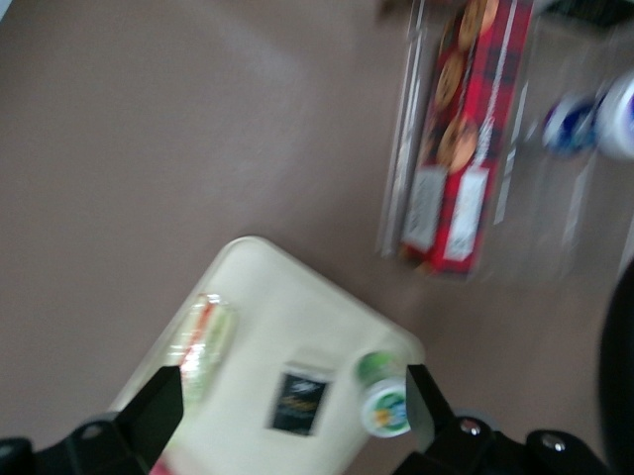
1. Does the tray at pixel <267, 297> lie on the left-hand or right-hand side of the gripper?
left
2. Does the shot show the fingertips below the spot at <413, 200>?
yes
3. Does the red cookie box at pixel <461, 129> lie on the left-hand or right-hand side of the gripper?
right
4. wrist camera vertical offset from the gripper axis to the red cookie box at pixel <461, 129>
4.8in up
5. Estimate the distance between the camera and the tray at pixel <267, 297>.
about 17.2in
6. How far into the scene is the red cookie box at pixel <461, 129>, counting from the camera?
about 12.3in
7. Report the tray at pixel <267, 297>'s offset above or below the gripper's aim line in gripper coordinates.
2.0in down
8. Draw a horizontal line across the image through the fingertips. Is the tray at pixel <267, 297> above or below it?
above
